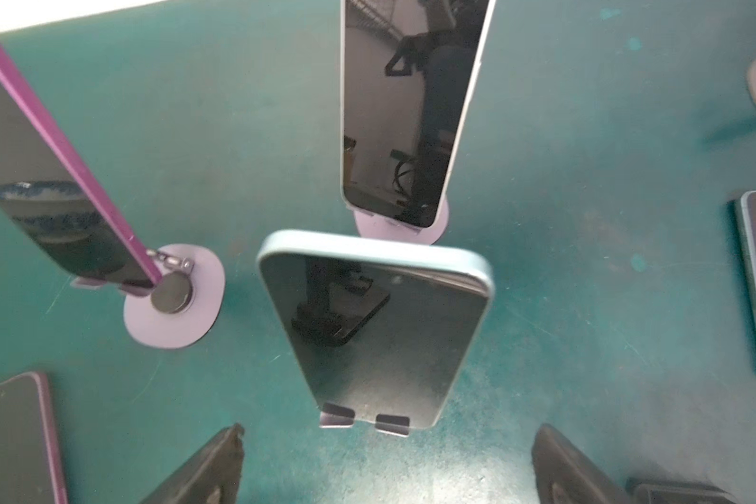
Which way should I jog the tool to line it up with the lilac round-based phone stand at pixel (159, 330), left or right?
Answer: Left.
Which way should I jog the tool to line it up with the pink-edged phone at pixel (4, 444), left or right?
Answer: Left.
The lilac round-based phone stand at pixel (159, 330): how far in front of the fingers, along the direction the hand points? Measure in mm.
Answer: 154 mm.
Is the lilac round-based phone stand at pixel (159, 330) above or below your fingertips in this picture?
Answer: Above.
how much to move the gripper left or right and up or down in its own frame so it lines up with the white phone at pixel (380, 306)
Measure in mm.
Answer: Left 2 mm / up 28 mm.
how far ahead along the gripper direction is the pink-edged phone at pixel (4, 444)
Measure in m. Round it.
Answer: 0.10 m.
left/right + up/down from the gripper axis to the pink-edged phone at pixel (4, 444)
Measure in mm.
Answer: Left 295 mm / down 139 mm.
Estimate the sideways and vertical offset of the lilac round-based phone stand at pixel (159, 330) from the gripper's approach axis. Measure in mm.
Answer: Left 192 mm / down 79 mm.
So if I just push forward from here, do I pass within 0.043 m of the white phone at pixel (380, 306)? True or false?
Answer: True.
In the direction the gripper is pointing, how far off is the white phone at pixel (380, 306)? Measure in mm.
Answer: 27 mm.
